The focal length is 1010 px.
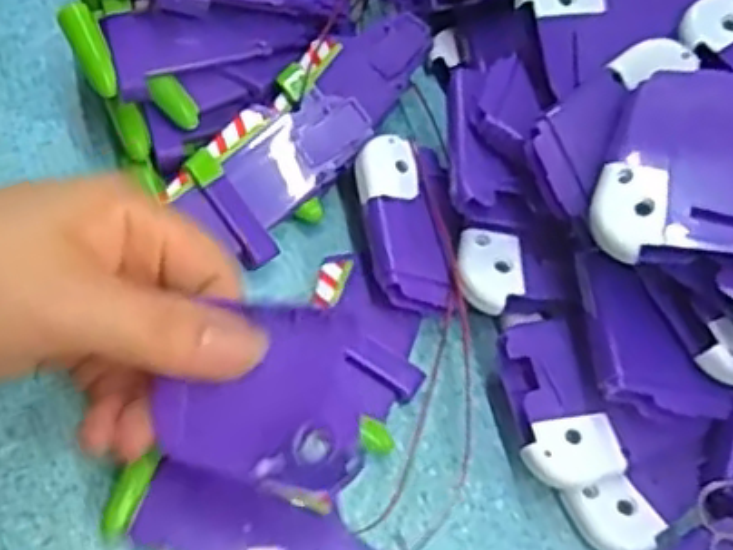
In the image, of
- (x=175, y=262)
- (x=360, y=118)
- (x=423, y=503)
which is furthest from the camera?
(x=360, y=118)

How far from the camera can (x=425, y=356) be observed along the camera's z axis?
13.52 inches

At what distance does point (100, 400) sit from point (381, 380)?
0.09 metres

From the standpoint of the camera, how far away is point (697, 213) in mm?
290

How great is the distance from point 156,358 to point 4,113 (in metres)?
0.15

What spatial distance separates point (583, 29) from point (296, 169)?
10.5cm

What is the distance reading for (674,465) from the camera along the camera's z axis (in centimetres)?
32.5

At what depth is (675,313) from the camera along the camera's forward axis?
31.6 cm

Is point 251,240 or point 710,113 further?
point 251,240

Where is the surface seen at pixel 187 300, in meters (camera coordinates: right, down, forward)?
(-0.051, 0.007, 0.284)

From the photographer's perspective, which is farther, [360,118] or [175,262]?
[360,118]

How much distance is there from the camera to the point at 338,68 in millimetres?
368

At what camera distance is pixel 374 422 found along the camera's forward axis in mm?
323

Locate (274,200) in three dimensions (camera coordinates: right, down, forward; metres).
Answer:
(-0.032, -0.026, 0.349)

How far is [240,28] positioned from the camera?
1.182ft

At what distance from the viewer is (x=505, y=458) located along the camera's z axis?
334 millimetres

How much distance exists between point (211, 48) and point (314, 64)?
3.8 cm

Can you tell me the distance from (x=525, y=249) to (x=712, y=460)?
0.09 metres

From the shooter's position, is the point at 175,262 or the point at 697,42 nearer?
the point at 175,262

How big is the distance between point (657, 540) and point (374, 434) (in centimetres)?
9.0

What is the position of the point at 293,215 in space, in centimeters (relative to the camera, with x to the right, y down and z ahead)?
(-2.6, -2.1, 35.4)

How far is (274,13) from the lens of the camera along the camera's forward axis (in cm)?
36.2

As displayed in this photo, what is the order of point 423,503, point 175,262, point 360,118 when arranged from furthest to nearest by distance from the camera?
point 360,118 > point 423,503 > point 175,262
